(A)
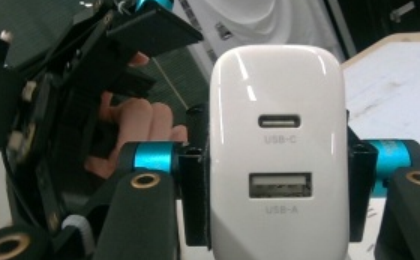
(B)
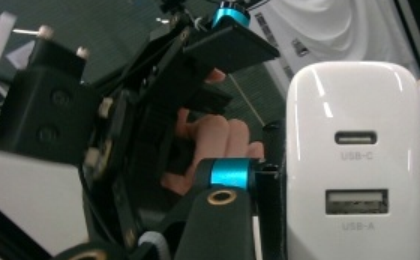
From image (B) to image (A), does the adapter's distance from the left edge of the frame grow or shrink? Shrink.
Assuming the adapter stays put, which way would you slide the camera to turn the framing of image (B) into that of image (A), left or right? Right.
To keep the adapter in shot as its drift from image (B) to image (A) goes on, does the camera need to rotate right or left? Left.
